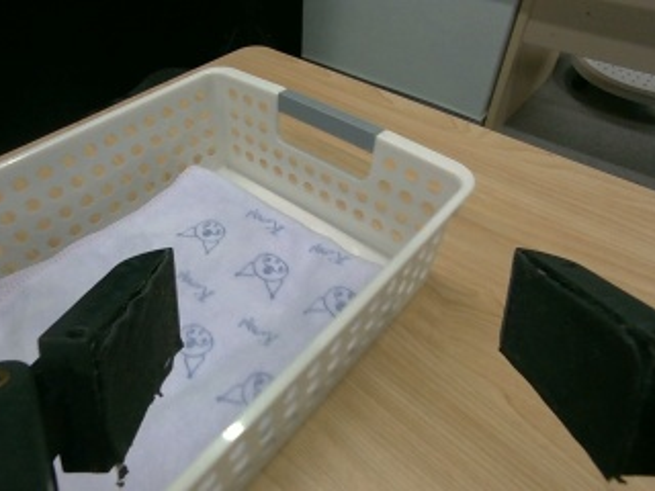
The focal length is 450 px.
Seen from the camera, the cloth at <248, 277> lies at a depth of 248 mm.
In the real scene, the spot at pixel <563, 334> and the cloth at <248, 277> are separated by 188 mm, point to point.
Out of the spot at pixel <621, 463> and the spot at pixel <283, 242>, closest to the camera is the spot at pixel <621, 463>.
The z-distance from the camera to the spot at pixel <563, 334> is 80 mm.
